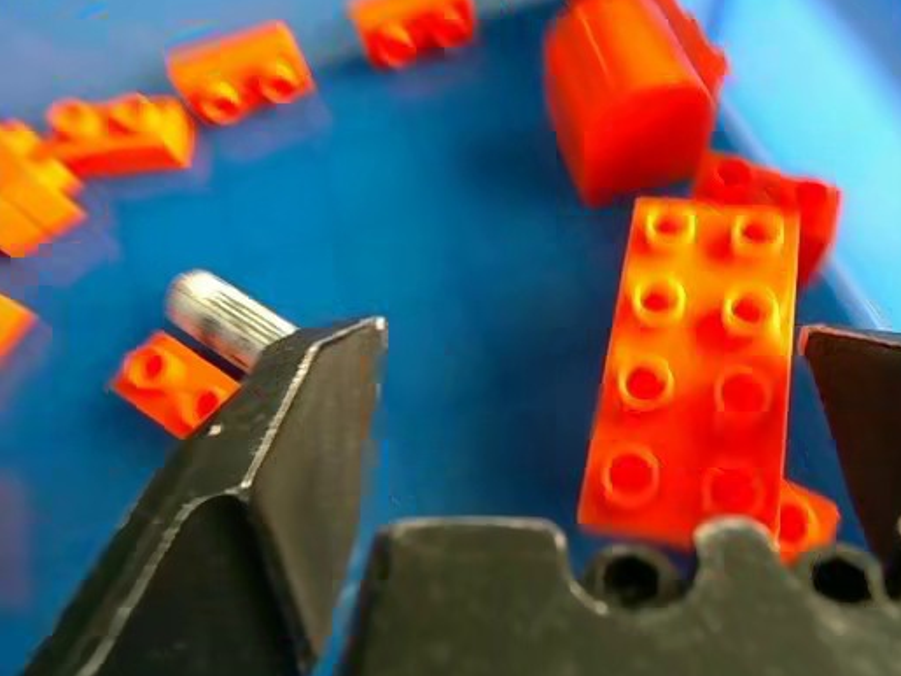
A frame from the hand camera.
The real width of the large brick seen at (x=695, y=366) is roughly 0.027 m.
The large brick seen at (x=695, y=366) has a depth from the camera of 0.106 m.
